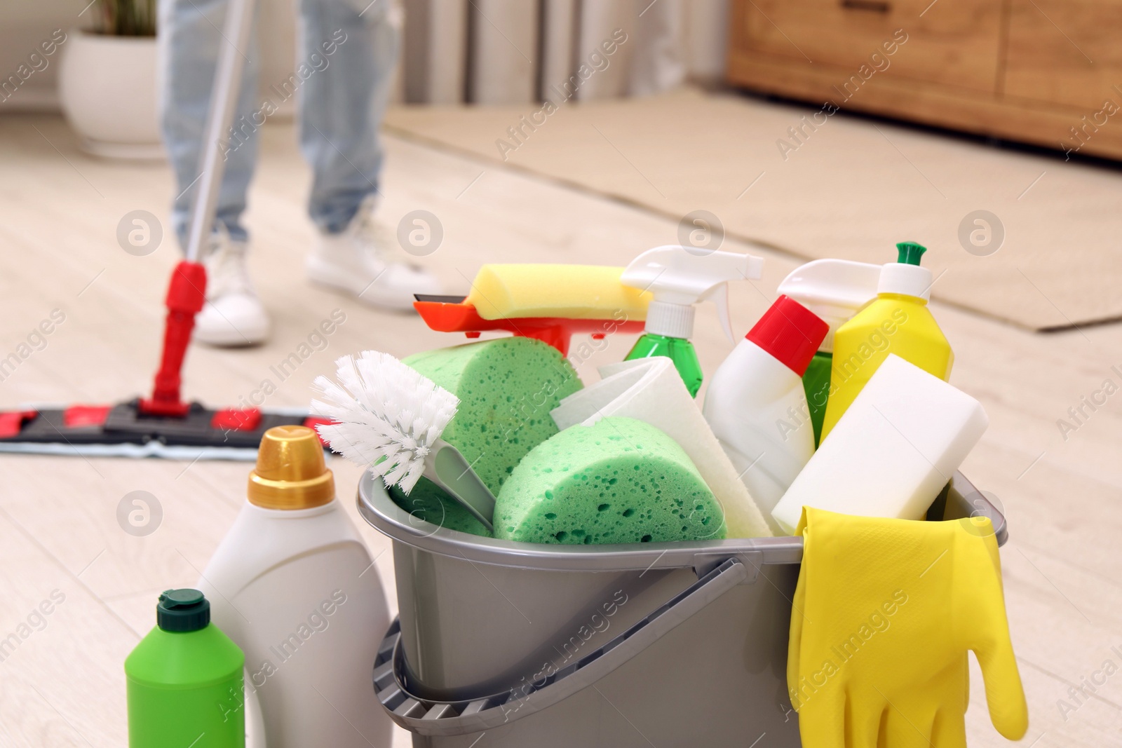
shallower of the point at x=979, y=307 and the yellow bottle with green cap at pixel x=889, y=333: yellow bottle with green cap at pixel x=889, y=333
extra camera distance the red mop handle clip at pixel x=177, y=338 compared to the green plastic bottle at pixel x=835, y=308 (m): 0.6
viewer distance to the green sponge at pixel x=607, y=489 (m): 1.1
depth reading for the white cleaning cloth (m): 1.2
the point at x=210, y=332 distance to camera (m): 2.2
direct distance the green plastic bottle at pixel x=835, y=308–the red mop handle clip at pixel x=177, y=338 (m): 0.8
